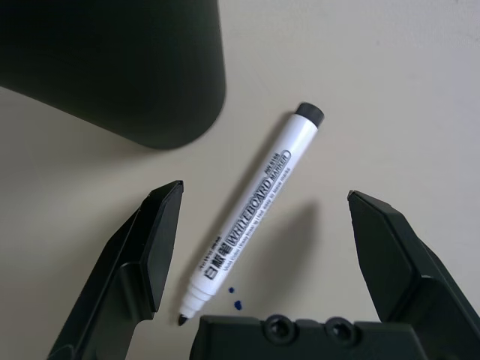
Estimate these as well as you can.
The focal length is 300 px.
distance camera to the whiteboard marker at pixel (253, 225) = 5.5 inches
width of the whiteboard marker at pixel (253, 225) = 0.5 inches
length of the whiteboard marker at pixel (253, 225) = 5.0 inches
